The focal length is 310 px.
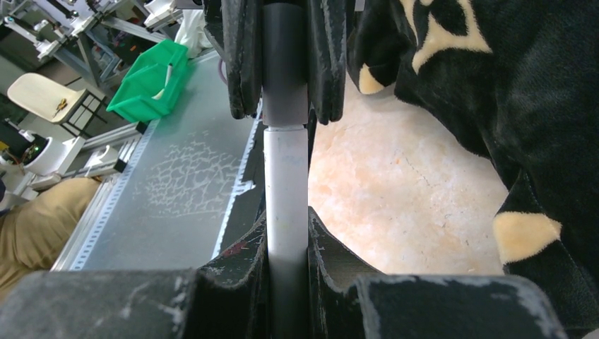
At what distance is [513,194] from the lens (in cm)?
25.1

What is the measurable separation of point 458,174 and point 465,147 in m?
0.04

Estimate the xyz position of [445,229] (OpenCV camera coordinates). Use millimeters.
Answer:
(149, 59, 310)

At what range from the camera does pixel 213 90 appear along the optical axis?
2.400 feet

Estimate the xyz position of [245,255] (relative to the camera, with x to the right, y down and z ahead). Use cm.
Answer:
(-1.6, 2.4, 8.8)

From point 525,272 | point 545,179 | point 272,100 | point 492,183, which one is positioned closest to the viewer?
point 272,100

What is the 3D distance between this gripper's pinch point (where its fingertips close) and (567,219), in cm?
19.4

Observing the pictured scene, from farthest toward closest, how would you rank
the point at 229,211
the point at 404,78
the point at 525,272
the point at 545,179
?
the point at 229,211
the point at 404,78
the point at 525,272
the point at 545,179

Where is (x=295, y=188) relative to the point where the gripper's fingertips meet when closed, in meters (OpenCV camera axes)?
(0.003, -0.015, -0.060)

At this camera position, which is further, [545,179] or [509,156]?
[509,156]

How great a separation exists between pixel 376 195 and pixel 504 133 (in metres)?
0.16

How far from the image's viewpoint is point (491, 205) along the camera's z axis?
0.30 metres

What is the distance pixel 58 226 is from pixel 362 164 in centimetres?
76.0

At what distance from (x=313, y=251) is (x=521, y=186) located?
234 mm

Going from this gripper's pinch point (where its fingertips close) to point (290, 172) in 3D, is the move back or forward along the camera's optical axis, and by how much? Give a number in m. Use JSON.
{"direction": "back", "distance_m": 0.063}

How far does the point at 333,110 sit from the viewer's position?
0.07 meters

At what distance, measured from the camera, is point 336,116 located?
0.220 ft

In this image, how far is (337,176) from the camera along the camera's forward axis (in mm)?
417

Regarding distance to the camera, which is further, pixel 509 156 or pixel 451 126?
pixel 451 126

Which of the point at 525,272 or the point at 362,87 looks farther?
the point at 362,87

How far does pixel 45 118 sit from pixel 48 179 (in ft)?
9.23

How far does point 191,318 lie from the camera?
35 mm

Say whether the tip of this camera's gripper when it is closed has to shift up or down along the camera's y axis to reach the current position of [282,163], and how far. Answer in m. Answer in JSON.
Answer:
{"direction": "up", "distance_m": 0.023}

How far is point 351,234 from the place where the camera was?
0.36 m

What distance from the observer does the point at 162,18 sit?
49.44 inches

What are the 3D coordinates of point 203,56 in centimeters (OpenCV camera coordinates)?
(-28.0, -33.7, 88.7)

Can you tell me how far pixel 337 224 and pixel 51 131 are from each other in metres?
3.91
